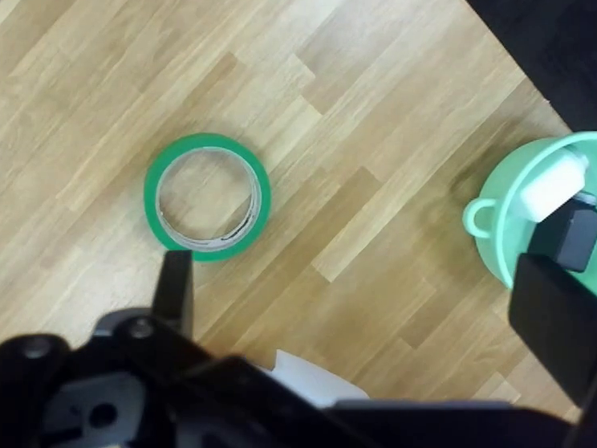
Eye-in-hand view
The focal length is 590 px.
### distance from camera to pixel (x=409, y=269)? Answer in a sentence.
From where the picture was taken, pixel (x=409, y=269) is about 0.538 m away.

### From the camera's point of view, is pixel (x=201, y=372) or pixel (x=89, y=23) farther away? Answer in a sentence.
Of pixel (x=89, y=23) and pixel (x=201, y=372), the more distant from the viewpoint is pixel (x=89, y=23).

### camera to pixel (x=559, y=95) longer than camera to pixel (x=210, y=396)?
yes

